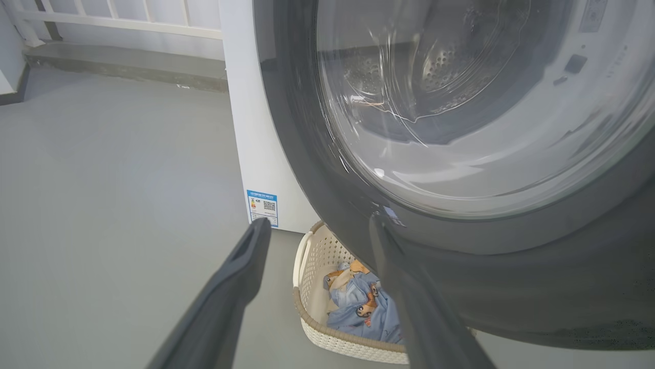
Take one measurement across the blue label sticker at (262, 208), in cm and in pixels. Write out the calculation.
Physical size ≈ 6.7 cm
Endpoints: (248, 209), (277, 207)
Size in pixels = √((277 − 248)² + (209 − 207)²) = 29 px
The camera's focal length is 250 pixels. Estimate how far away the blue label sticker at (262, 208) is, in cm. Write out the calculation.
Depth = focal length × physical size ÷ size in pixels = 250 × 6.7 ÷ 29 = 57.8 cm
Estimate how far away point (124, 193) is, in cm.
63.1
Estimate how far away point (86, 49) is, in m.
1.103
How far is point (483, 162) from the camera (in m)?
0.419
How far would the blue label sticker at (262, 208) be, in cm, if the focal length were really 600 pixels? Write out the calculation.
Depth = focal length × physical size ÷ size in pixels = 600 × 6.7 ÷ 29 = 138.6 cm
